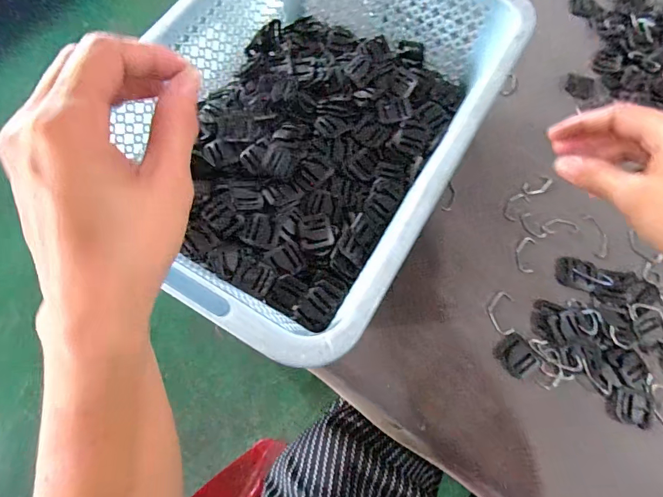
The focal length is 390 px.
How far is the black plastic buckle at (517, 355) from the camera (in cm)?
36.0
